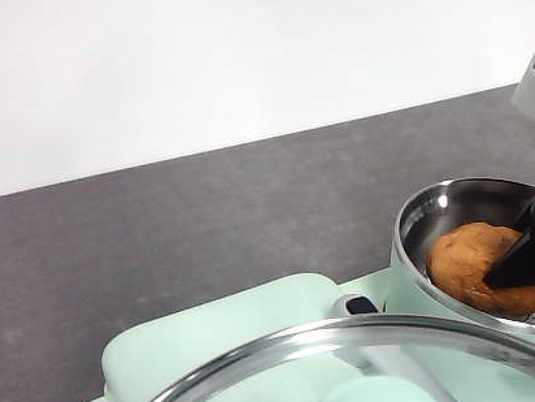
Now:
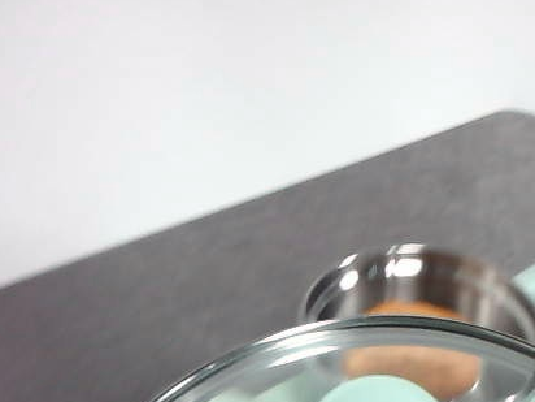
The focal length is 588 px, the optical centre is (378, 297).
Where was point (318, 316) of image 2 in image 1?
[411, 227]
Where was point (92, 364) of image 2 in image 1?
[190, 252]
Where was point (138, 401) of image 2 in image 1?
[231, 289]
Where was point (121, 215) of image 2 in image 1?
[221, 120]
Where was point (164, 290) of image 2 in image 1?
[255, 196]
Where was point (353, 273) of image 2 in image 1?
[449, 194]
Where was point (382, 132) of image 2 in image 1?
[474, 72]
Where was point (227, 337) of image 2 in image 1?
[311, 246]
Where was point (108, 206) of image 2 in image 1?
[211, 110]
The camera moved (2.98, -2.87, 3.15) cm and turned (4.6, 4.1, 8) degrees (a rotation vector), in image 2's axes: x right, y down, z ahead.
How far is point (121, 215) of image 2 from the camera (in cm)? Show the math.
In image 1: (221, 120)
Lens distortion: small
Corrected for the turn = (221, 120) rotated by (-4.6, -4.1, -8) degrees = (158, 193)
Disparity in x = 158 - 121 = 37 px
Pixels from centre = 158 - 378 = -220 px
Depth = (focal length × move right - pixels from centre × move ahead) / disparity = (588 × 2.98 - (-220) × 3.15) / 37 = (1752.24 - (-693)) / 37 = 2445.24 / 37 = 66.1 cm
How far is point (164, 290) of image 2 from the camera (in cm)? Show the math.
In image 1: (255, 196)
Lens distortion: small
Corrected for the turn = (255, 196) rotated by (-4.6, -4.1, -8) degrees = (202, 264)
Disparity in x = 202 - 164 = 38 px
Pixels from centre = 202 - 378 = -176 px
Depth = (focal length × move right - pixels from centre × move ahead) / disparity = (588 × 2.98 - (-176) × 3.15) / 38 = (1752.24 - (-554.4)) / 38 = 2306.64 / 38 = 60.7 cm
